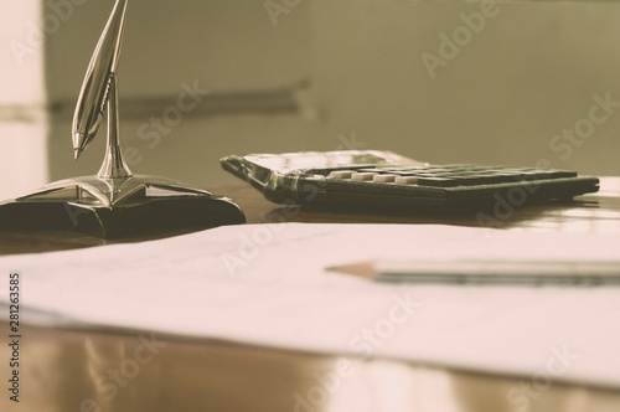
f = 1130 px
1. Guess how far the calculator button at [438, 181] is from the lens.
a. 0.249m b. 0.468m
b.
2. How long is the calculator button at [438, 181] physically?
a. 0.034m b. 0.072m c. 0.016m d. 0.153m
c.
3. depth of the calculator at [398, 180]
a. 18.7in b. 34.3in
a.
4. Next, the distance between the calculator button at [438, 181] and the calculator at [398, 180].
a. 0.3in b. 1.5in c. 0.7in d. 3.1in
c.
